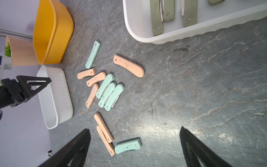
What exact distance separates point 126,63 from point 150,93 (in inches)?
3.50

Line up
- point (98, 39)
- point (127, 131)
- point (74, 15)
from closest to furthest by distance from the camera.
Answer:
point (127, 131)
point (98, 39)
point (74, 15)

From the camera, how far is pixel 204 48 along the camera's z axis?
0.162 meters

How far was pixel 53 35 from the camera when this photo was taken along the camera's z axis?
0.307 metres

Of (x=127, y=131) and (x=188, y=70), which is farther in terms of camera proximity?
(x=127, y=131)

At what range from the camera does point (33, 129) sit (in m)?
0.568

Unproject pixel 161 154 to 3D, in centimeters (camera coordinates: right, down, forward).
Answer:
(6.5, 15.5, 21.5)

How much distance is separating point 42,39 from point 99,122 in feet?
1.440

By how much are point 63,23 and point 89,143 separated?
0.380m

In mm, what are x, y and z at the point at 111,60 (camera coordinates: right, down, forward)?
(-65, -57, 271)

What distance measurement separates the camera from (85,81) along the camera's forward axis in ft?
1.129

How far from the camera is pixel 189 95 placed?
7.03 inches

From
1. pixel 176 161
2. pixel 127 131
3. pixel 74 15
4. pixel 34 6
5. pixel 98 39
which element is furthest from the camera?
pixel 34 6

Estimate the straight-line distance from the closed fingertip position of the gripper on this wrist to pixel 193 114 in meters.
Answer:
0.140

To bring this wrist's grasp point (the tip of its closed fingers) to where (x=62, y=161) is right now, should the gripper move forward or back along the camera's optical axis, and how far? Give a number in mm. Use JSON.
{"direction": "back", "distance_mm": 32}

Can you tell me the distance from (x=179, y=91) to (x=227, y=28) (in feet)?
0.387

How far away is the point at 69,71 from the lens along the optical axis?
396 mm

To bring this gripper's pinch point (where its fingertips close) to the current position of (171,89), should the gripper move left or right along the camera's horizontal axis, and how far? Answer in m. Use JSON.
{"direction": "right", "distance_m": 0.078}

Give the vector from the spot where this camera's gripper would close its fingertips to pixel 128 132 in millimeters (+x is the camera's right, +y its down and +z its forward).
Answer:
(-15, 80, 163)

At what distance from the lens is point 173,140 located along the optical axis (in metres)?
0.200

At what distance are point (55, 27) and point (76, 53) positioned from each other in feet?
0.302

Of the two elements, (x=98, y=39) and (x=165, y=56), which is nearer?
(x=165, y=56)

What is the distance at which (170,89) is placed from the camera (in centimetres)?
19.6

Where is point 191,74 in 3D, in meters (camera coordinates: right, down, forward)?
(0.108, -0.013, 0.175)

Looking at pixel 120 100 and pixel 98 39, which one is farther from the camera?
pixel 98 39

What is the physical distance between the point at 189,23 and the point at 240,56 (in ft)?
0.296

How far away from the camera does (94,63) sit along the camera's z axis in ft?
1.022
